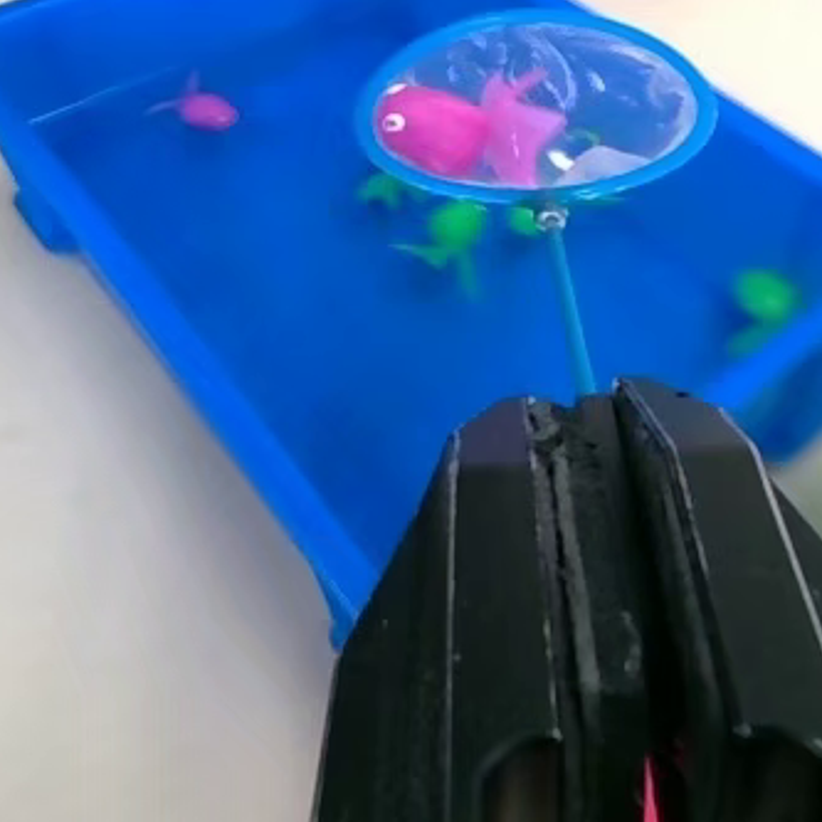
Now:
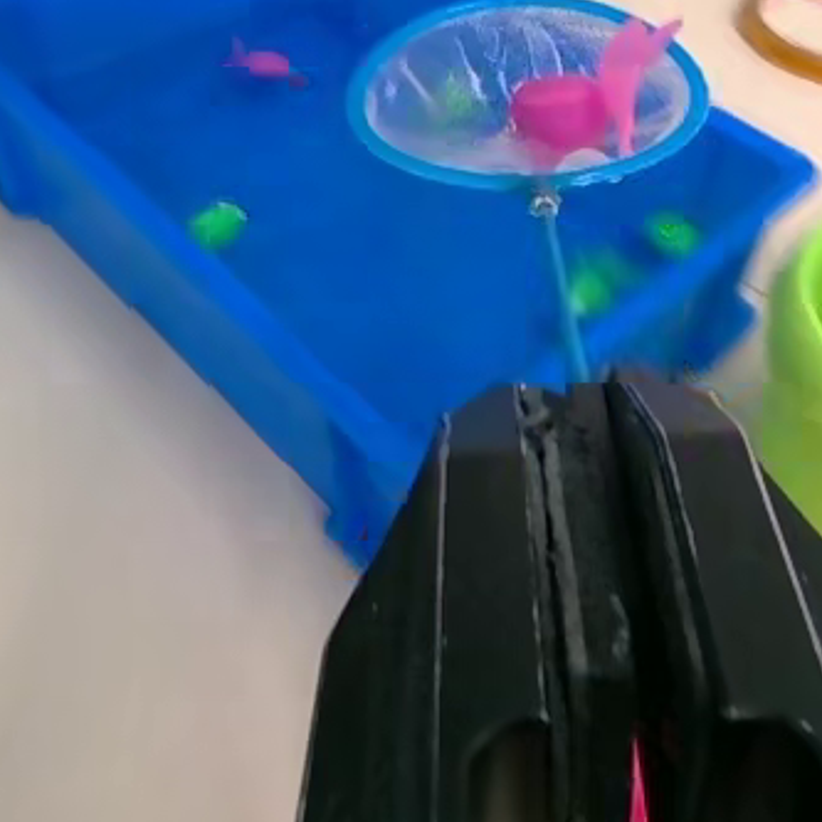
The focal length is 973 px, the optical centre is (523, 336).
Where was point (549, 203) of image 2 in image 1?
moved
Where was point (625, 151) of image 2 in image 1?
moved
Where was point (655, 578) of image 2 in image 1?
on the gripper
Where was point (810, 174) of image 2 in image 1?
out of view
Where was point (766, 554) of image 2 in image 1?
on the gripper
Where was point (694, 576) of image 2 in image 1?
on the gripper
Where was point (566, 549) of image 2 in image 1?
on the gripper
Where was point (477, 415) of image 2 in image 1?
on the gripper
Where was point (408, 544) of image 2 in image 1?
on the gripper
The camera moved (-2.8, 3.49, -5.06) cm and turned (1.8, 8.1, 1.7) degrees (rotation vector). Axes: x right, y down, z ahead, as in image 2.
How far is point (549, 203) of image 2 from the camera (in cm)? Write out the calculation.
Same point in image 1: it moved, so can't triangulate
Depth ≈ 22.2 cm
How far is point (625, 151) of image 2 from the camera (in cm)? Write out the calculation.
Same point in image 1: it moved, so can't triangulate
Depth ≈ 20.2 cm
